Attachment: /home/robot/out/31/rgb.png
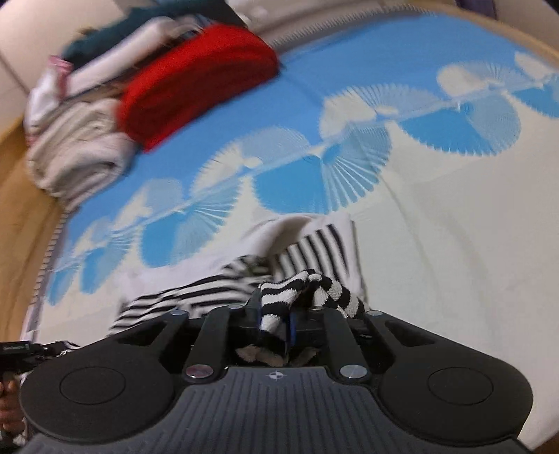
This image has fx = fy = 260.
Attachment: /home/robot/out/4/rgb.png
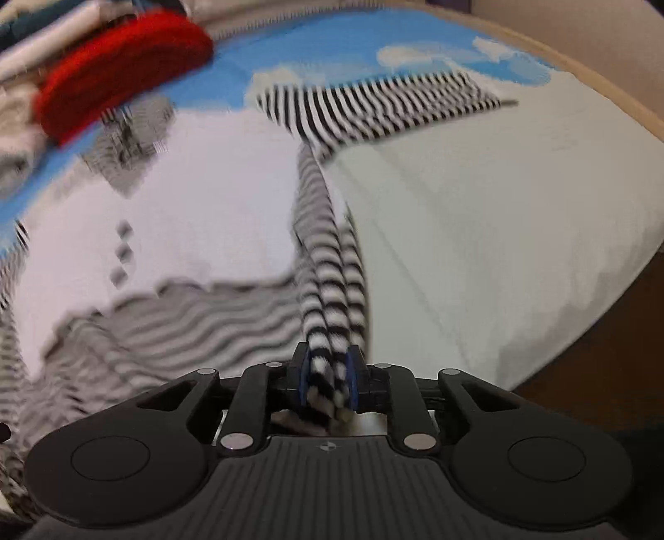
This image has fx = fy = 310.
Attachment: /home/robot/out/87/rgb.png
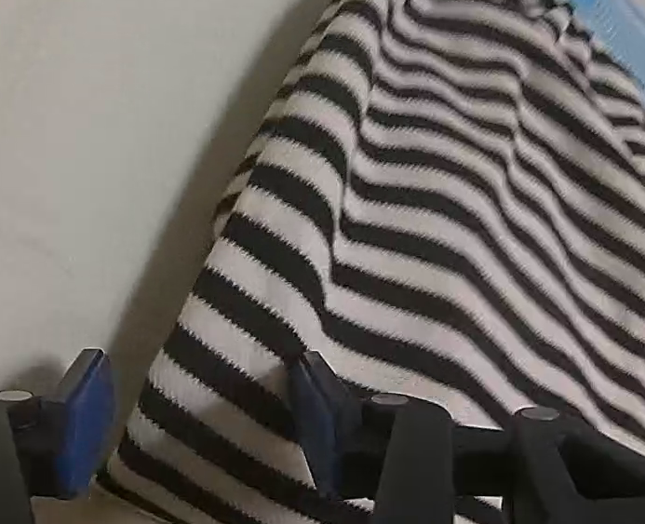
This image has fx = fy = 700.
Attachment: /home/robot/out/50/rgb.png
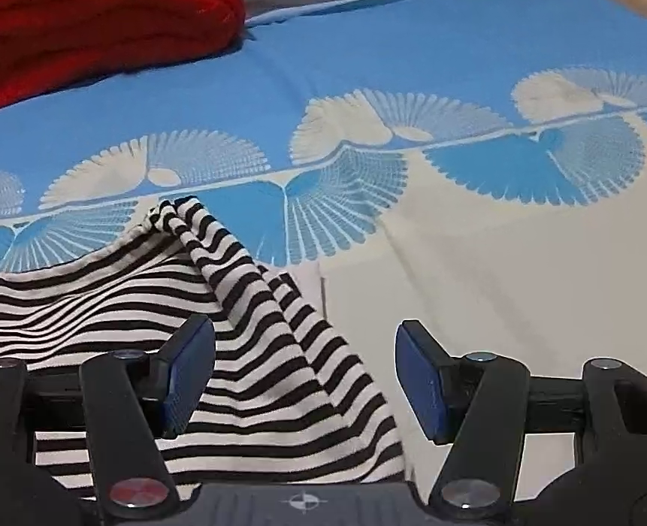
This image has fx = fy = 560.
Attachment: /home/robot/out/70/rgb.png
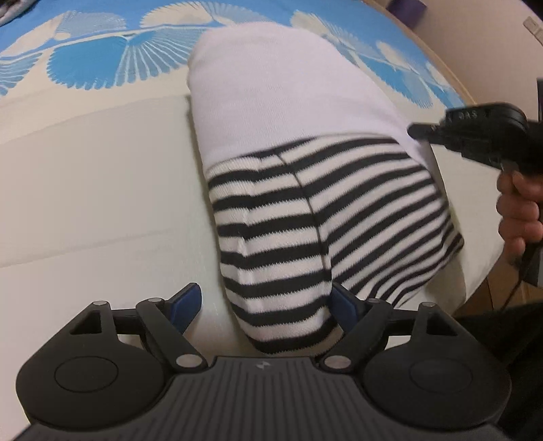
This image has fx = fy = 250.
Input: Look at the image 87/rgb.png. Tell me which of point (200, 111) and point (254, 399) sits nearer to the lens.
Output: Point (254, 399).
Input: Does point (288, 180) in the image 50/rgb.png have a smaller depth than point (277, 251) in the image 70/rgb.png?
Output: No.
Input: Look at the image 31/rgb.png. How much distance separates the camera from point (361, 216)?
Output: 32.9 cm.
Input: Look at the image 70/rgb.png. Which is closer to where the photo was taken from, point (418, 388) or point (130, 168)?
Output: Point (418, 388).
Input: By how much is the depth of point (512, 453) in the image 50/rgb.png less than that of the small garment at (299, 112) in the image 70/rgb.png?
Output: 9.2 cm.
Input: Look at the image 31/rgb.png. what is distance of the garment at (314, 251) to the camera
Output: 30.7 cm.
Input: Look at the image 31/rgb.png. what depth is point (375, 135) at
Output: 40.3 cm.
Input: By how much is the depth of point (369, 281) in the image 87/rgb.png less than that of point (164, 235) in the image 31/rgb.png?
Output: 31.5 cm.
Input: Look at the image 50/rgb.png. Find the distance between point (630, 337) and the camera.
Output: 35.7 cm.
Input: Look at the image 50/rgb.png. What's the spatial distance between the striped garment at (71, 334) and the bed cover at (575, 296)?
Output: 36.2 cm.
